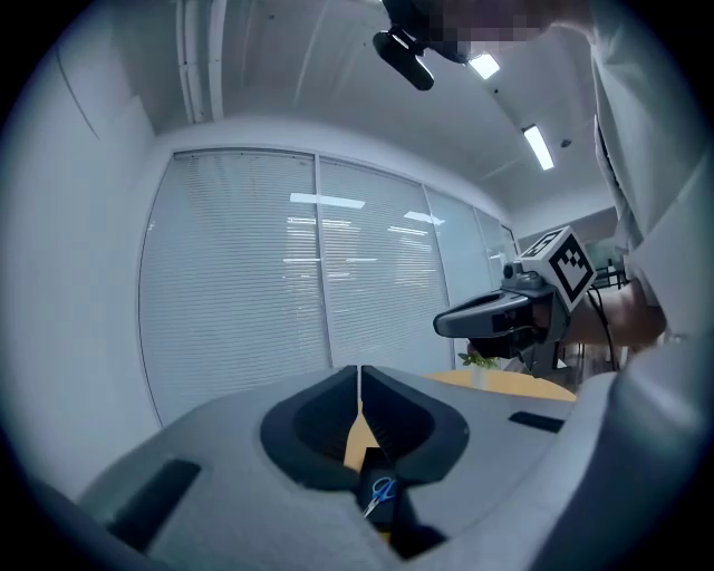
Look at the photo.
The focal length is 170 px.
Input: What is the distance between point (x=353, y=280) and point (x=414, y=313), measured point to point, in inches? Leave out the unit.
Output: 21.6
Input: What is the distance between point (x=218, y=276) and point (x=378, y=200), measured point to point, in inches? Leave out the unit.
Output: 48.0
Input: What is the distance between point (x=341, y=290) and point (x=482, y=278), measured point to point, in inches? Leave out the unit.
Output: 69.9
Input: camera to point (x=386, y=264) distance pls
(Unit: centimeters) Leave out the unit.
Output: 118.5
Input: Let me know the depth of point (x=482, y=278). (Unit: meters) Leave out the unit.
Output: 1.767
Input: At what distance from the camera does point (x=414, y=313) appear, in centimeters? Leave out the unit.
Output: 122.7
